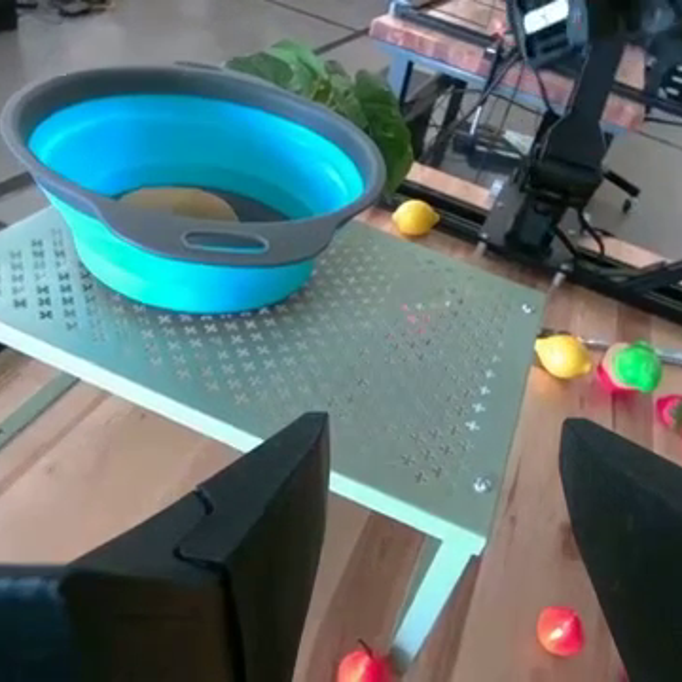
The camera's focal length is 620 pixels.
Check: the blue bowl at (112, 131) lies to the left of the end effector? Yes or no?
yes

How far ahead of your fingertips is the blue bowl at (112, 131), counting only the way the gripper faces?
30.5 centimetres

